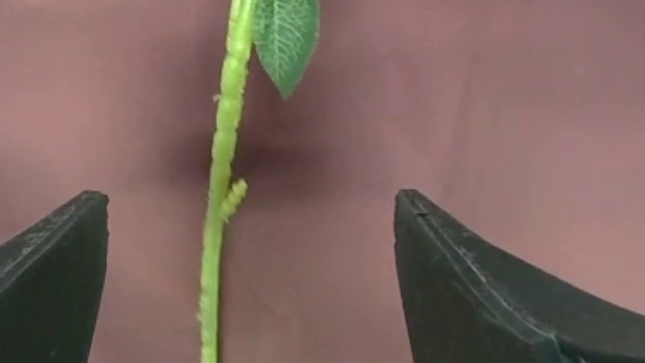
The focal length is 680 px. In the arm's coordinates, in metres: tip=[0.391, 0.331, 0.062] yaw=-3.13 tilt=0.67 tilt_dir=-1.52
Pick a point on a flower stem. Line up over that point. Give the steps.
Flower stem: at (224, 191)
Spot straight below the gripper: (258, 159)
Offset right in the picture ≈ -0.009 m
Offset up in the picture ≈ -0.008 m
Picture right, in the arm's axes = (cos(yaw), sin(yaw)) = (cos(-3.13), sin(-3.13)) = (-1.000, -0.012)
Picture up, in the arm's axes = (-sin(yaw), cos(yaw)) = (0.012, -1.000)
Move = offset right × picture right + offset up × picture up = -0.009 × (-1.000, -0.012) + (-0.008) × (0.012, -1.000) = (0.009, 0.008) m
Goal = tip + move = (0.391, 0.331) + (0.009, 0.008) = (0.400, 0.339) m
Length of the move = √(0.009² + 0.008²) = 0.012 m
Lined up already (within 0.02 m)? 0.012 < 0.02, so yes
